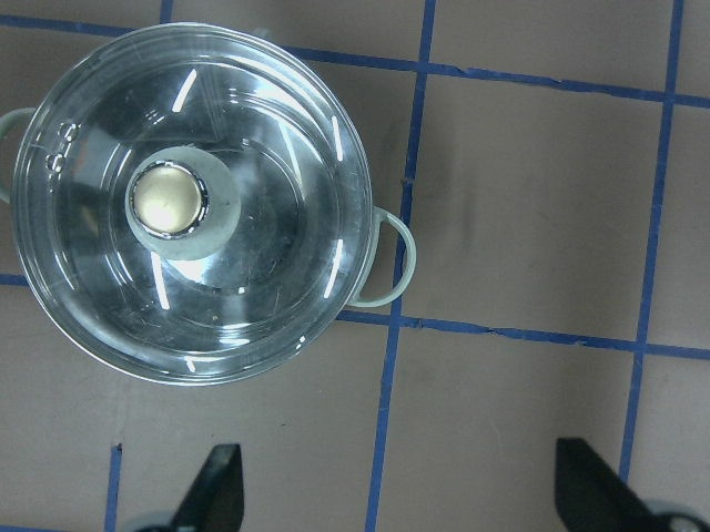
Vertically, in the gripper's view, how far is the lid at pixel (193,202) from the jaws' center line? Roughly is fine. Spell it out.
up by eight centimetres

The lid at pixel (193,202) sideways from the fingers: how far? Roughly is fine. Spell it out.
left by ten centimetres

In the direction the gripper is pointing, how far off is the lid at pixel (193,202)? Roughly is fine. Spell it out.
fourteen centimetres

